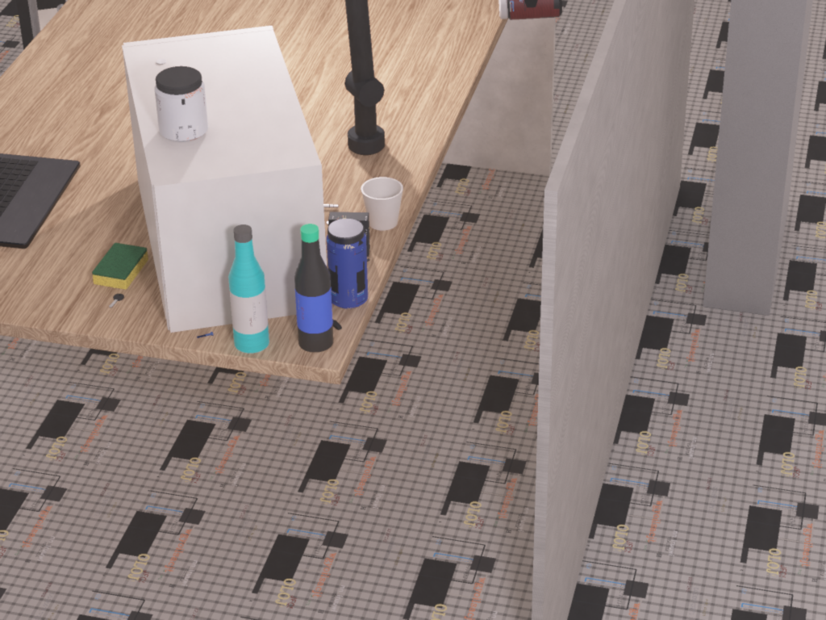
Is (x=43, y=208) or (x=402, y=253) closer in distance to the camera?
(x=43, y=208)

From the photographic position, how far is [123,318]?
3283mm

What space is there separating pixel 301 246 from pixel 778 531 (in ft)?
4.369

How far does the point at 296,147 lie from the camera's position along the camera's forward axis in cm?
316.9

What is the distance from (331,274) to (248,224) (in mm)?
189

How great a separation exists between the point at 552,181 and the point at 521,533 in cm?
128.1

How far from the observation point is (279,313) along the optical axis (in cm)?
327.5

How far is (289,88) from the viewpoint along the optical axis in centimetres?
333.4

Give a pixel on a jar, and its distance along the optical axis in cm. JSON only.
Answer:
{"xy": [181, 103], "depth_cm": 313.9}

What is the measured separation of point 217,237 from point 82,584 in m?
1.027

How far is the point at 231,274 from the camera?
3.125 m

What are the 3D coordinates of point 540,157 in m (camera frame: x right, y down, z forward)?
(0.342, -0.411, 5.070)

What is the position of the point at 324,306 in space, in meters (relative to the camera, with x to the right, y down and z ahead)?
(-0.147, -0.006, 3.147)

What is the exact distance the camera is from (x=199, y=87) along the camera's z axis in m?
3.156

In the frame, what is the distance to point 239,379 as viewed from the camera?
4388 mm

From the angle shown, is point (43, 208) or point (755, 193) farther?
point (755, 193)

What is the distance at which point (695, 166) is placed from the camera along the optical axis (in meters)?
5.121

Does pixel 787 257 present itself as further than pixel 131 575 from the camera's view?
Yes
